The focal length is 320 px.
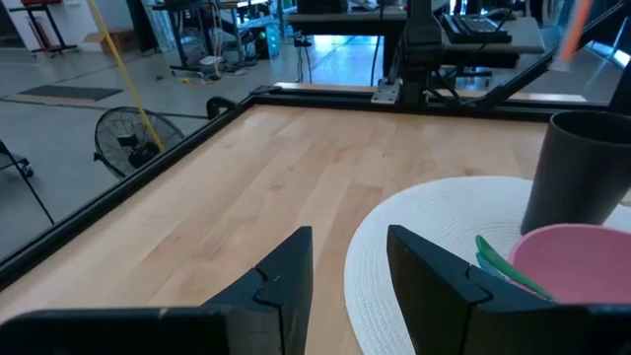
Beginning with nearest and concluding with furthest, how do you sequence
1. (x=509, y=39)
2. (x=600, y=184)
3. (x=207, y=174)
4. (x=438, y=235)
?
(x=600, y=184) → (x=438, y=235) → (x=207, y=174) → (x=509, y=39)

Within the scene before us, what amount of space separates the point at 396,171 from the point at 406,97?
0.848 ft

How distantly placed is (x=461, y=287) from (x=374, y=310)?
238 millimetres

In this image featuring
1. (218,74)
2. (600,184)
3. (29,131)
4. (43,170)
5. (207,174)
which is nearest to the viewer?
(600,184)

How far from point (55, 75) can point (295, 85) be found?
580.7cm

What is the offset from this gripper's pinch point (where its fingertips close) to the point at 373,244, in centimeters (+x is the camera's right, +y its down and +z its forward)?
(5.1, 5.0, 24.4)

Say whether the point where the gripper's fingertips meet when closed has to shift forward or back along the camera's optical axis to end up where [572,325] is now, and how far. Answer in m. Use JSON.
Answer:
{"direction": "back", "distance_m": 0.072}

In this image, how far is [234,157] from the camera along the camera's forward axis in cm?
55.2

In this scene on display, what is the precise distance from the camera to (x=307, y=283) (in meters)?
0.088

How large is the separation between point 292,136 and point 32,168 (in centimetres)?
293.0

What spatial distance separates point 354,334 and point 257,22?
17.665ft

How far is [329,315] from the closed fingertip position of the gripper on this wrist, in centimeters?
20.3

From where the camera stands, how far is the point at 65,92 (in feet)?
13.719

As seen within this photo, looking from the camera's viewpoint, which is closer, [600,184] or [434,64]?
[600,184]

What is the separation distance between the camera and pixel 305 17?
3.542 feet

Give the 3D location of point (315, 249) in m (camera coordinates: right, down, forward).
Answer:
(-0.004, 0.076, 0.355)

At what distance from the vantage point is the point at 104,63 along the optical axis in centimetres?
529.9

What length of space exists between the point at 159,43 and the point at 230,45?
1400 mm

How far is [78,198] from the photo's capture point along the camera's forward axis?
6.935ft

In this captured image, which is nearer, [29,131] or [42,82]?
[29,131]

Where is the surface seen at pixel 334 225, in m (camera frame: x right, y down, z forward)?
(0.020, 0.053, 0.388)

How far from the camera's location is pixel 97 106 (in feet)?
12.277

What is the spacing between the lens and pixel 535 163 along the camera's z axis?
1.579ft

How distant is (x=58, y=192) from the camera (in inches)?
86.07

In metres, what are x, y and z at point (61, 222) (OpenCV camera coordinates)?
(-0.320, 0.051, 0.395)

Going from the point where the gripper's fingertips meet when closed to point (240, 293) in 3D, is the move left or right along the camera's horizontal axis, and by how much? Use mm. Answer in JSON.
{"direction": "left", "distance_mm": 25}
